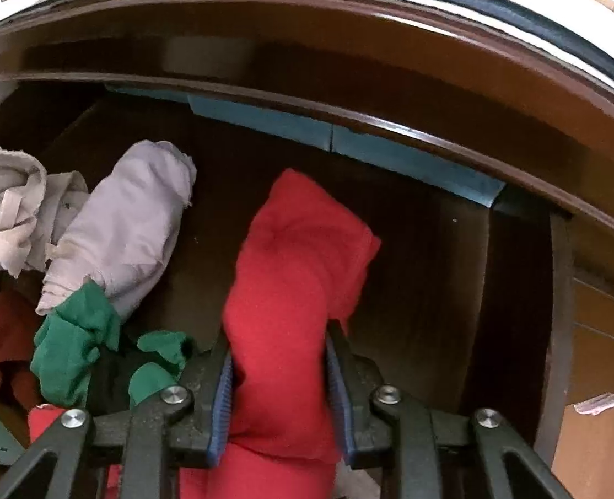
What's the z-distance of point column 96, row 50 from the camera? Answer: About 14.6 centimetres
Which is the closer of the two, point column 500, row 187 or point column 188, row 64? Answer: Point column 188, row 64
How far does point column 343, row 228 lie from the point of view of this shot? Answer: About 13.4 centimetres
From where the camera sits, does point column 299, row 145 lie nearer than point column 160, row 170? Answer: No
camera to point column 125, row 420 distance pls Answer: About 6.6 centimetres
